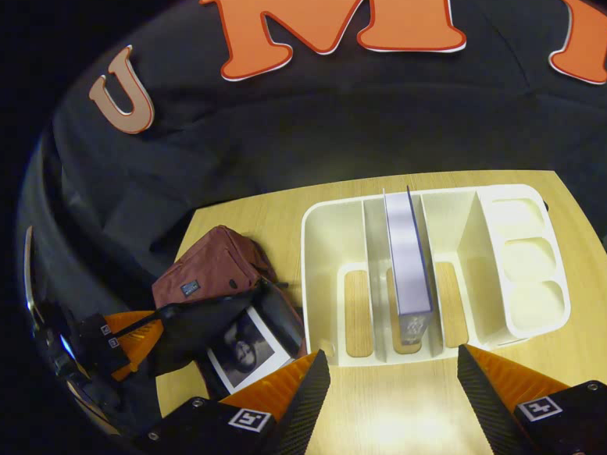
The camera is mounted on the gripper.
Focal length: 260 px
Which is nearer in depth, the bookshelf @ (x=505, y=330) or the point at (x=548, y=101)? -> bookshelf @ (x=505, y=330)
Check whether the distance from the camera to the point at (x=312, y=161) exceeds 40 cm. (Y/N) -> Y.
